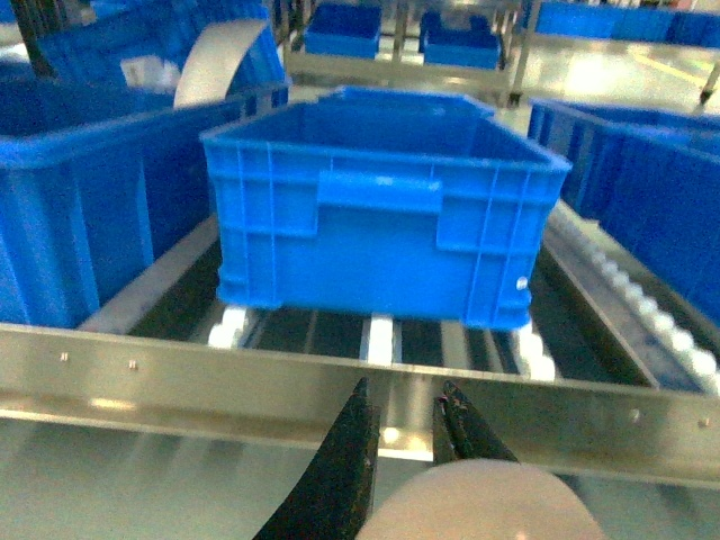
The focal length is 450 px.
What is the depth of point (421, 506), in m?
0.070
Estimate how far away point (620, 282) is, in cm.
60.1
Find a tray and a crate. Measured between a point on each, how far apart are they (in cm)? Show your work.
Tray: pixel (377, 259), depth: about 41.4 cm
Crate: pixel (383, 214), depth: about 39.0 cm
Gap in the image plane: about 3.8 cm
Depth gap = 41.4 - 39.0 = 2.4 cm
Distance = sqrt(gap in the image plane^2 + depth gap^2) = sqrt(3.8^2 + 2.4^2) = 4.5 cm
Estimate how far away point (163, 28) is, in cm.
72.5
